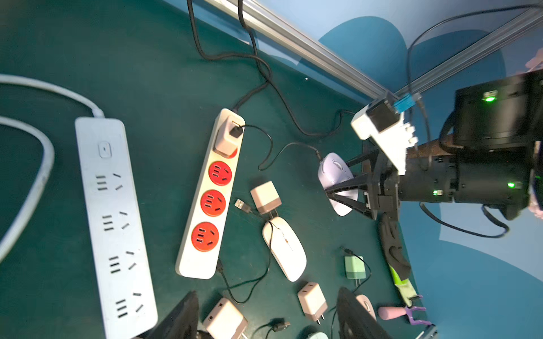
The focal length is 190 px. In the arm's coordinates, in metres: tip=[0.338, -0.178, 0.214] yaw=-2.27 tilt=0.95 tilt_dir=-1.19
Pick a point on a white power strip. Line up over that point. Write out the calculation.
White power strip: pixel (119, 253)
Going straight down, the gripper lands at: (188, 269)
Gap right in the picture ≈ -0.072 m
Gap up in the picture ≈ 0.017 m
Picture right, in the arm's axes = (cos(yaw), sin(yaw)) = (cos(-2.27), sin(-2.27)) = (-0.644, -0.765)
Picture up, in the arm's axes = (-sin(yaw), cos(yaw)) = (0.765, -0.644)
Move = gap right × picture right + gap up × picture up = -0.072 × (-0.644, -0.765) + 0.017 × (0.765, -0.644) = (0.059, 0.044) m
Target = tip + move = (0.338, -0.178) + (0.059, 0.044) = (0.397, -0.134) m
Length of the move = √(0.059² + 0.044²) = 0.074 m
Lined up before moving (within 0.02 m)? 0.074 ≥ 0.02, so no
